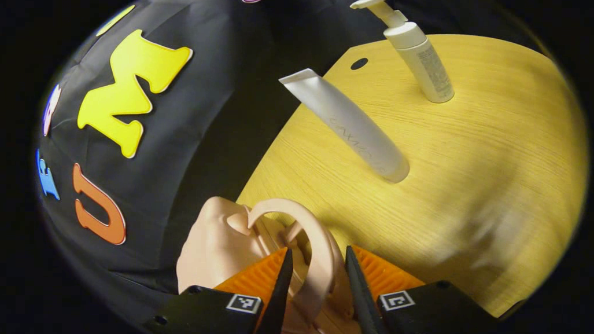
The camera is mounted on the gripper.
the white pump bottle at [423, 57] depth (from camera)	11.8 cm
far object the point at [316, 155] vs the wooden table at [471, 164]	the point at [316, 155]
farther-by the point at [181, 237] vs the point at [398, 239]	31.4 cm
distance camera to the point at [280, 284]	8.1 cm
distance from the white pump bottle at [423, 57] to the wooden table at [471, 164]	13.2 cm
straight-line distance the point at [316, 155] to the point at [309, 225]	19.2 cm
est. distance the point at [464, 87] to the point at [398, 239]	23.8 cm
